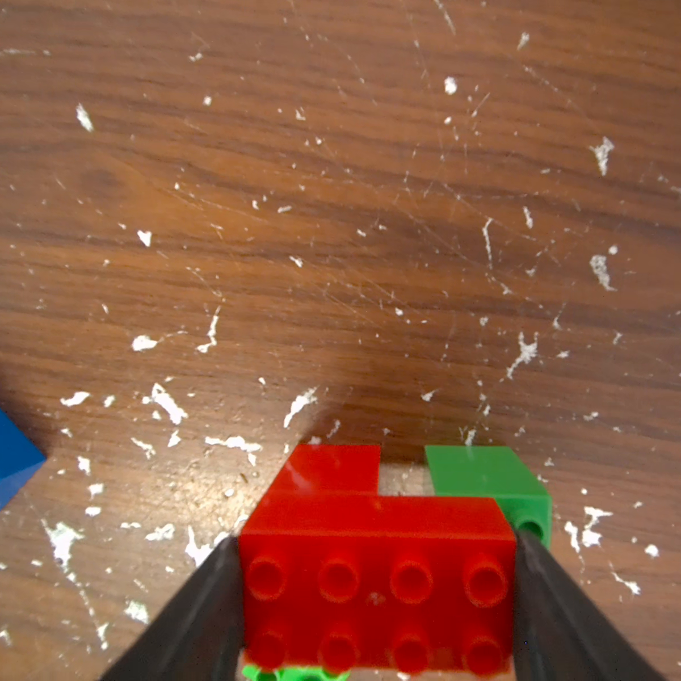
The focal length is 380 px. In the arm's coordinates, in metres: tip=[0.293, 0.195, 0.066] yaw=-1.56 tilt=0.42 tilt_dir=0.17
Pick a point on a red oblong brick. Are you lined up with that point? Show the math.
Red oblong brick: at (377, 580)
Going straight down, the gripper lands at: (366, 561)
Gap right in the picture: about 0.003 m
Gap up in the picture: about 0.001 m
Picture right, in the arm's axes = (cos(yaw), sin(yaw)) = (cos(-1.56), sin(-1.56)) = (0.011, -1.000)
Picture up, in the arm's axes = (-sin(yaw), cos(yaw)) = (1.000, 0.011)
Move = gap right * picture right + gap up * picture up = 0.003 * (0.011, -1.000) + 0.001 * (1.000, 0.011) = (0.001, -0.003) m
Target = tip + move = (0.293, 0.195) + (0.001, -0.003) = (0.294, 0.192) m
Distance to move = sqrt(0.001^2 + (-0.003)^2) = 0.003 m
Lined up (within 0.02 m)? 0.003 < 0.02, so yes
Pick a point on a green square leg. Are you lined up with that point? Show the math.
Green square leg: at (487, 477)
Going straight down, the gripper lands at: (366, 561)
Gap right in the picture: about 0.035 m
Gap up in the picture: about 0.012 m
Picture right, in the arm's axes = (cos(yaw), sin(yaw)) = (cos(-1.56), sin(-1.56)) = (0.011, -1.000)
Picture up, in the arm's axes = (-sin(yaw), cos(yaw)) = (1.000, 0.011)
Move = gap right * picture right + gap up * picture up = 0.035 * (0.011, -1.000) + 0.012 * (1.000, 0.011) = (0.012, -0.035) m
Target = tip + move = (0.293, 0.195) + (0.012, -0.035) = (0.305, 0.160) m
Distance to move = sqrt(0.012^2 + (-0.035)^2) = 0.037 m
Lined up (within 0.02 m)? 0.037 >= 0.02, so no
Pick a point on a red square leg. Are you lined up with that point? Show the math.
Red square leg: at (328, 469)
Going straight down, the gripper lands at: (366, 561)
Gap right in the picture: about -0.014 m
Gap up in the picture: about 0.012 m
Picture right, in the arm's axes = (cos(yaw), sin(yaw)) = (cos(-1.56), sin(-1.56)) = (0.011, -1.000)
Picture up, in the arm's axes = (-sin(yaw), cos(yaw)) = (1.000, 0.011)
Move = gap right * picture right + gap up * picture up = -0.014 * (0.011, -1.000) + 0.012 * (1.000, 0.011) = (0.012, 0.014) m
Target = tip + move = (0.293, 0.195) + (0.012, 0.014) = (0.305, 0.209) m
Distance to move = sqrt(0.012^2 + 0.014^2) = 0.018 m
Lined up (within 0.02 m)? 0.018 < 0.02, so yes
